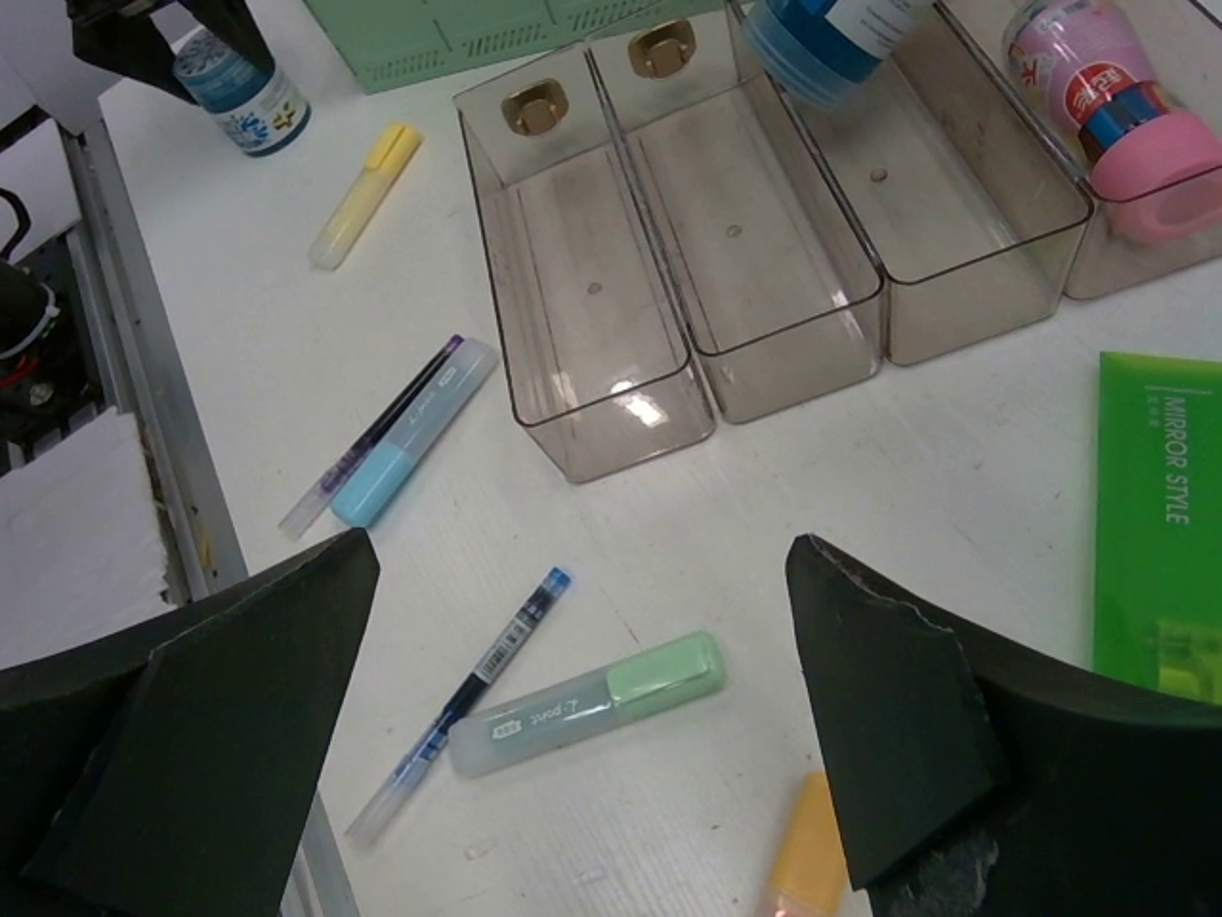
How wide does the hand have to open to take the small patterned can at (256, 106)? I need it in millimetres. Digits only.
50
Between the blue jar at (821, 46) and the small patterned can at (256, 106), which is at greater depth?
small patterned can
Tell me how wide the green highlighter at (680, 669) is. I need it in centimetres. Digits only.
2.3
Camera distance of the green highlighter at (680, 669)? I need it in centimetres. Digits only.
29.3
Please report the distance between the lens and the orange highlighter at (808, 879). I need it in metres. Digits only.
0.246
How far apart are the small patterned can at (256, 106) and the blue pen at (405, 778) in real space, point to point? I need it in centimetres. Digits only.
48.9
